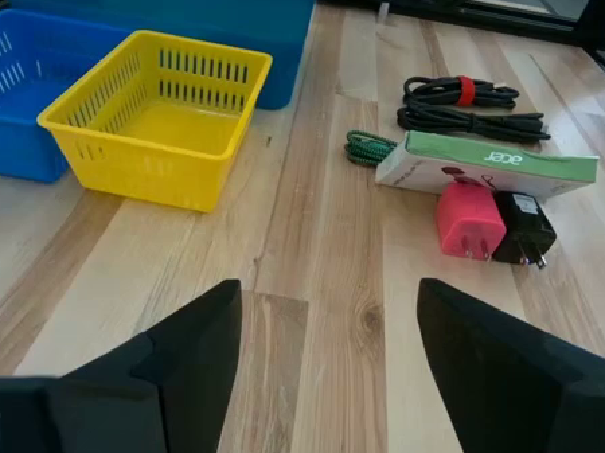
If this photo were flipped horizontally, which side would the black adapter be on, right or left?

left

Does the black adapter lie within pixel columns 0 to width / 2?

no

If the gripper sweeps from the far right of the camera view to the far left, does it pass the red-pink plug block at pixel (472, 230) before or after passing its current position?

before

